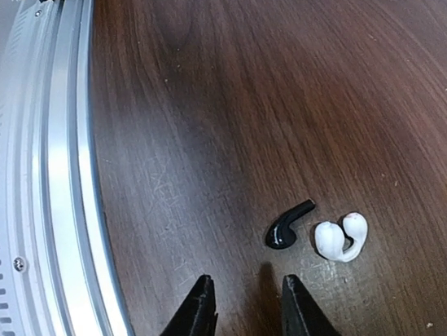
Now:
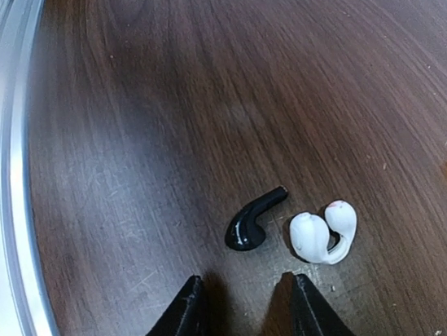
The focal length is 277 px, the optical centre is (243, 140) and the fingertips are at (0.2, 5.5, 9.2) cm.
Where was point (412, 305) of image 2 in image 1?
[409, 299]
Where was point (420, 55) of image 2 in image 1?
[439, 77]
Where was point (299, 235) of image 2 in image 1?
[321, 239]
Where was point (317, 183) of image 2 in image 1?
[339, 197]
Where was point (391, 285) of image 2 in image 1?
[392, 282]
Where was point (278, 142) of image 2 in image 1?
[309, 161]
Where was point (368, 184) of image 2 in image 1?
[381, 199]
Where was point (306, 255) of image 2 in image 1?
[326, 254]
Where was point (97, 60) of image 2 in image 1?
[153, 83]
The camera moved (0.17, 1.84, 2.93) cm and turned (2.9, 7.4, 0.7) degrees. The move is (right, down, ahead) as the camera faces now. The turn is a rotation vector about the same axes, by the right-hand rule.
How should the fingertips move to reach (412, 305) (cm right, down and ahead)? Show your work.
Same point in image 1: (409, 299)
Lens distortion: too large to triangulate
Depth ≈ 9.0 cm
Right of the camera ≈ 7.4 cm
Down from the camera ≈ 7.2 cm
From the fingertips = (right, down, depth) - fingertips = (7.4, 7.2, 9.0) - (0.2, 5.5, 9.2) = (7.2, 1.7, -0.2) cm
If I closed now, would that point be between the fingertips? no
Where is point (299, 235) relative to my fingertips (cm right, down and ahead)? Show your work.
Same point in image 1: (321, 239)
Lens distortion: too large to triangulate
Depth ≈ 9.8 cm
Right of the camera ≈ 2.1 cm
Down from the camera ≈ 3.5 cm
From the fingertips = (right, down, depth) - fingertips = (2.1, 3.5, 9.8) - (0.2, 5.5, 9.2) = (1.9, -2.0, 0.6) cm
If I closed now, would that point be between the fingertips? maybe
